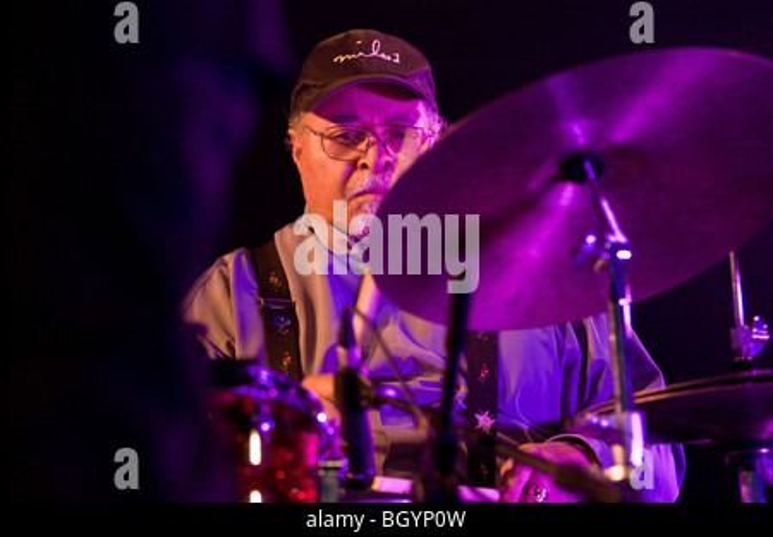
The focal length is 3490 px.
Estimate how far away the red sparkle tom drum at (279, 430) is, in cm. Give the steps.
Edge pixels: (255, 360), (255, 502)
Real size: about 14.4 cm
Size in the image = 502 - 360 = 142 px
Depth = focal length * real size / size in the image = 3490 * 14.4 / 142 = 353.9 cm
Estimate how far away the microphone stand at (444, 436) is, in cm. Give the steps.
Edge pixels: (452, 294), (440, 503)
Real size: about 19.5 cm
Size in the image = sqrt((452 - 440)^2 + (503 - 294)^2) = 209 px
Depth = focal length * real size / size in the image = 3490 * 19.5 / 209 = 325.6 cm
